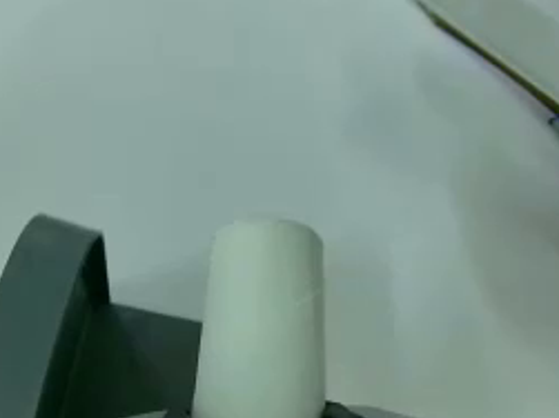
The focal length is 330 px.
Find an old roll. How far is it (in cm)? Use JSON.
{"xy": [261, 385], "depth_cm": 9.0}
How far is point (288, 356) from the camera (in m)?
0.094
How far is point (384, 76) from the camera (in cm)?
37.3
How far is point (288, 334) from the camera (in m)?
0.096
